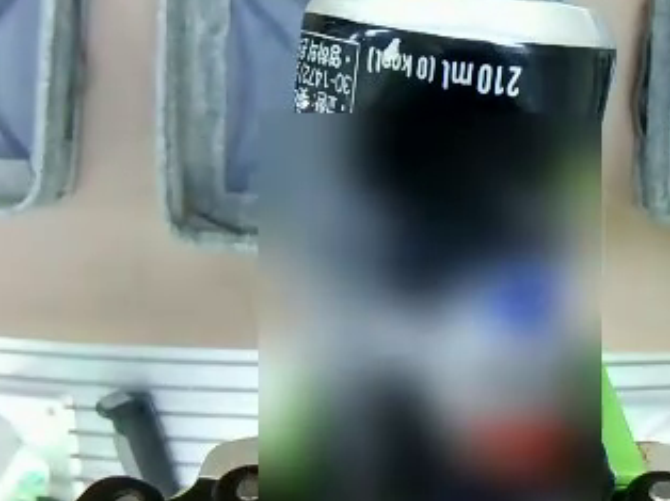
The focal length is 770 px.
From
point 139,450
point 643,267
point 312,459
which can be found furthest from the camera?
point 139,450

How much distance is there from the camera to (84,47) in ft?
1.91

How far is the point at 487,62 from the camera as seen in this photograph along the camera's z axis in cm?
10.3

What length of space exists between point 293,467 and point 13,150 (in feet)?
1.87

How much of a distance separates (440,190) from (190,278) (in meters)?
0.54

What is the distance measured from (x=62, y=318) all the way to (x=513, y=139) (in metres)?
0.59

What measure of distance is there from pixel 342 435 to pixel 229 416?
72.8cm

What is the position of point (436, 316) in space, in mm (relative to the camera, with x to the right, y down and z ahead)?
(14, 9, 106)

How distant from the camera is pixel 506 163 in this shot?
4.10 inches

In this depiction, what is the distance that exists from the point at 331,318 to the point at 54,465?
80.8 cm

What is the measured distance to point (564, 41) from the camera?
106 millimetres

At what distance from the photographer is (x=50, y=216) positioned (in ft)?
2.02

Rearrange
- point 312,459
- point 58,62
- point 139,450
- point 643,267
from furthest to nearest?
point 139,450
point 643,267
point 58,62
point 312,459

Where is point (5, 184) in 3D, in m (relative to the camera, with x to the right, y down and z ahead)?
(-0.271, -0.050, 0.595)

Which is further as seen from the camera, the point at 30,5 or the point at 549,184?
the point at 30,5

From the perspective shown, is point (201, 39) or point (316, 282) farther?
point (201, 39)

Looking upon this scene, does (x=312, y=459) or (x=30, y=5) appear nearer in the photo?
(x=312, y=459)

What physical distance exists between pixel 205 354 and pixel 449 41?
0.72 meters

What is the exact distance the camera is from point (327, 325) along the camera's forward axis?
0.11 meters

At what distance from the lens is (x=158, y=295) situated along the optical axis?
24.77 inches

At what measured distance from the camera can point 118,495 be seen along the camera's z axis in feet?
0.36

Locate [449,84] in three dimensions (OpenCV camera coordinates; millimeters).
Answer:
(15, -23, 103)

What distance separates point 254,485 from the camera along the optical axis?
0.11 m
